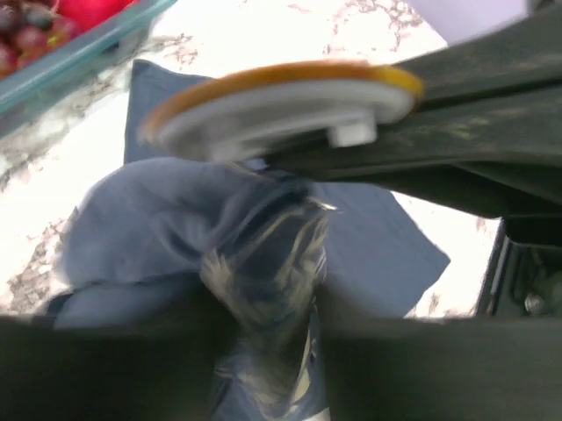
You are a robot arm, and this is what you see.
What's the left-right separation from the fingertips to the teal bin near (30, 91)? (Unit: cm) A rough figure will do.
Left: 16 centimetres

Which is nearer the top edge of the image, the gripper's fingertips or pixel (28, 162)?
Pixel (28, 162)

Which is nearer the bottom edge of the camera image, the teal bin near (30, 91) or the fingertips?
The fingertips

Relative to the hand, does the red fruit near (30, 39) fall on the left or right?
Left

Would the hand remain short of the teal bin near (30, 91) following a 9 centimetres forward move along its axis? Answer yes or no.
Yes

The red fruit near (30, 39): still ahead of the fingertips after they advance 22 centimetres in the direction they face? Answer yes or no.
No

